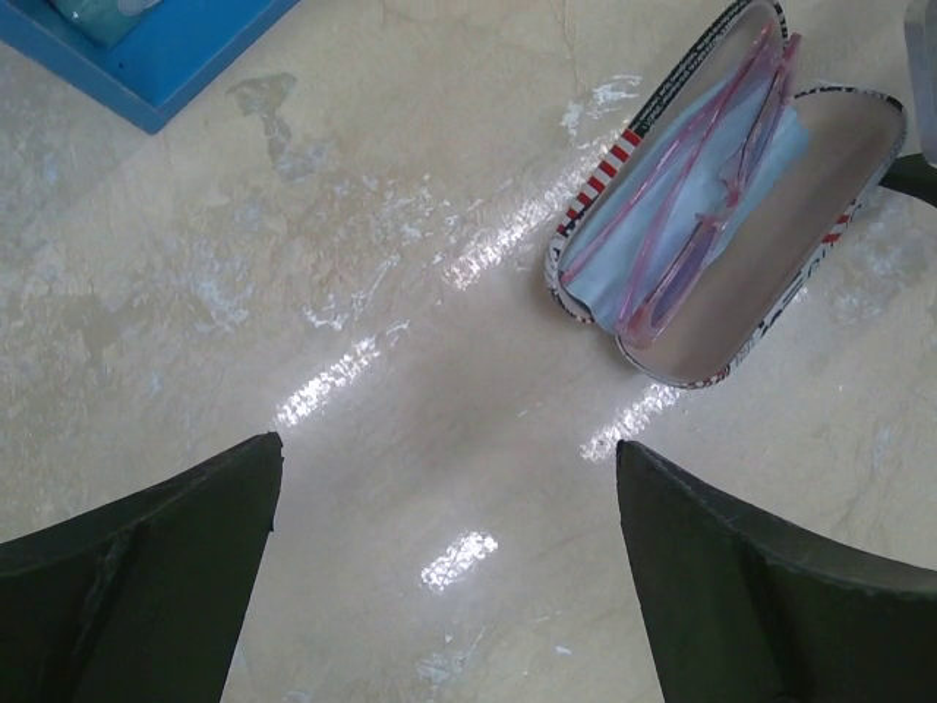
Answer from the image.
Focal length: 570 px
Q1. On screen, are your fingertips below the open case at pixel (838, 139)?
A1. Yes.

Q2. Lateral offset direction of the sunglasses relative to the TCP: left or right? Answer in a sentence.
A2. For the sunglasses, it's right.

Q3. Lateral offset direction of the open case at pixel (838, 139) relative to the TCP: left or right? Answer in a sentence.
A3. For the open case, it's right.

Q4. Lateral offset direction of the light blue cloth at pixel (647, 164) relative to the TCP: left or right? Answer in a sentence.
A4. For the light blue cloth, it's right.

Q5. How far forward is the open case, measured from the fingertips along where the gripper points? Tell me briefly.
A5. Approx. 17.0 cm.

